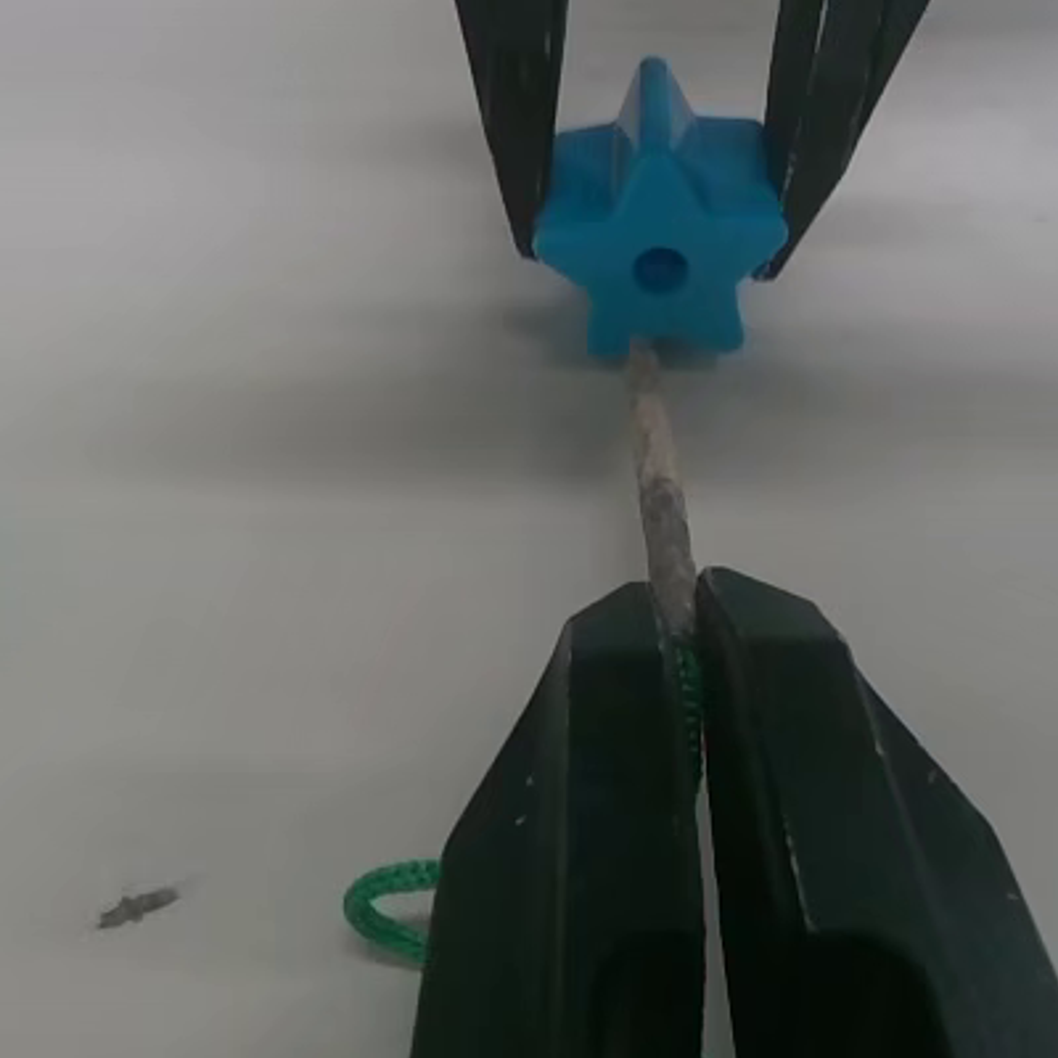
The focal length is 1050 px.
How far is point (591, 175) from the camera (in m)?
0.14
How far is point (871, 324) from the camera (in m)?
0.16
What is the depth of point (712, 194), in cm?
13.6
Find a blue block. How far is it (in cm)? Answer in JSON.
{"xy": [659, 215], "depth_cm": 13.4}
